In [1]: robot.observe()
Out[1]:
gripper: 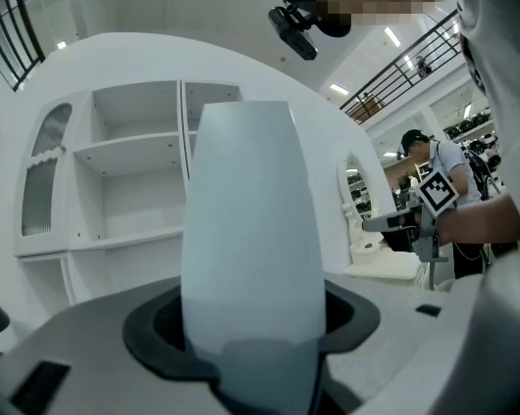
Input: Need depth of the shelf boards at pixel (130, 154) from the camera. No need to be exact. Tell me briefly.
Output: The shelf boards at pixel (130, 154) sits about 0.4m away.
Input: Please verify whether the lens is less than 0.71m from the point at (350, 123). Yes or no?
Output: no
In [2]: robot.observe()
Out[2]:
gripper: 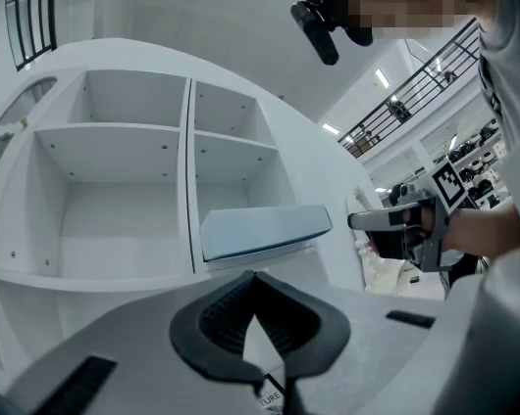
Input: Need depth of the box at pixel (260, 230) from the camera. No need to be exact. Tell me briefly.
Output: It's 0.2m away.
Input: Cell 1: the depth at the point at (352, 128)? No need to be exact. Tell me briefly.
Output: I'd say 1.5m.
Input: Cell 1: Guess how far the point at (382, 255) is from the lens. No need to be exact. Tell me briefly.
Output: Maybe 0.9m.
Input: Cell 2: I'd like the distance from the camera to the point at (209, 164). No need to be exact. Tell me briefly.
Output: It's roughly 0.4m from the lens.
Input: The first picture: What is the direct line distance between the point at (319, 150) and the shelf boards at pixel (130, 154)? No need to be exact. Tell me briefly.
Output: That's roughly 1.2m.
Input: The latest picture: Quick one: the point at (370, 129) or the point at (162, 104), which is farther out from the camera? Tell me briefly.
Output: The point at (370, 129) sits farther back.
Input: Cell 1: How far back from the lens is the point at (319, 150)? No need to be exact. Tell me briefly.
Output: Roughly 1.1m from the viewpoint.
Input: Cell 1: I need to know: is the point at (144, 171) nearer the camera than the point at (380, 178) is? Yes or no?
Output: yes
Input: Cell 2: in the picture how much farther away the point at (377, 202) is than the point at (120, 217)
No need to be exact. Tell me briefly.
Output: It's 1.3m deeper.
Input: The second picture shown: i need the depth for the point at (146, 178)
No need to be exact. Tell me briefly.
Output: Estimated at 0.4m.
